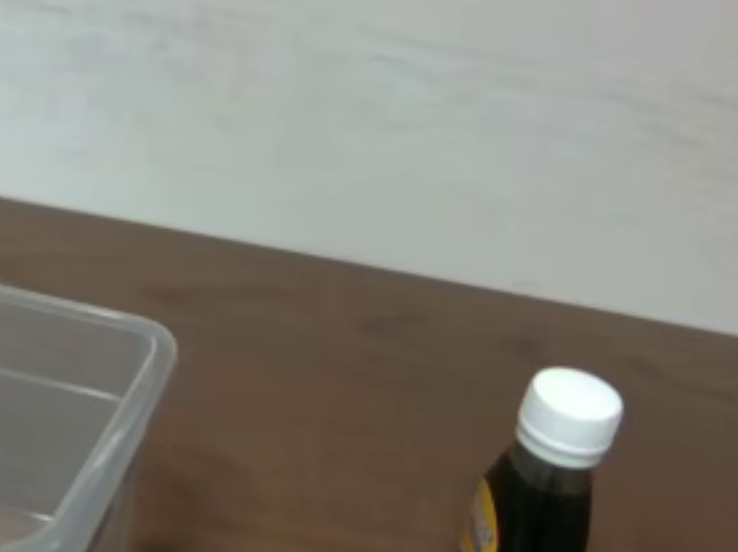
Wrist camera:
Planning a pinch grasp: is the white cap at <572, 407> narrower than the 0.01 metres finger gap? No.
